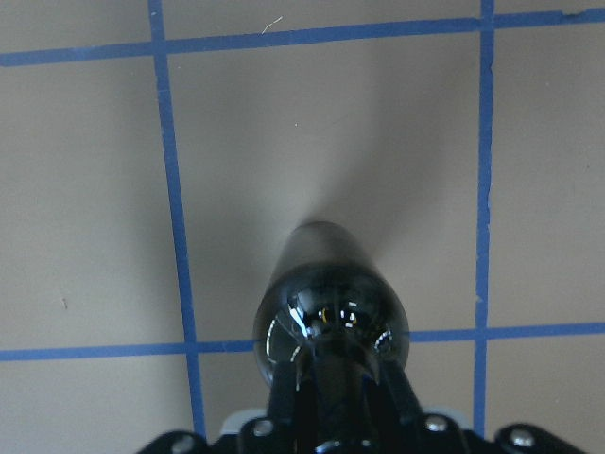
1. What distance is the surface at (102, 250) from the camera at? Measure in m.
Its depth is about 0.355 metres.
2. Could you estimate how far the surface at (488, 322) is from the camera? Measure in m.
The surface at (488, 322) sits about 0.357 metres away.
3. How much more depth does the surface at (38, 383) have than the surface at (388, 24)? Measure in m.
It's 0.061 metres farther away.
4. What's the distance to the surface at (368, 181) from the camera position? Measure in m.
Maybe 0.339 metres.
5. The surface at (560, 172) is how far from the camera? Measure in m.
Maybe 0.334 metres.
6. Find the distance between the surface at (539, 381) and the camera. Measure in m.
Roughly 0.365 metres from the viewpoint.
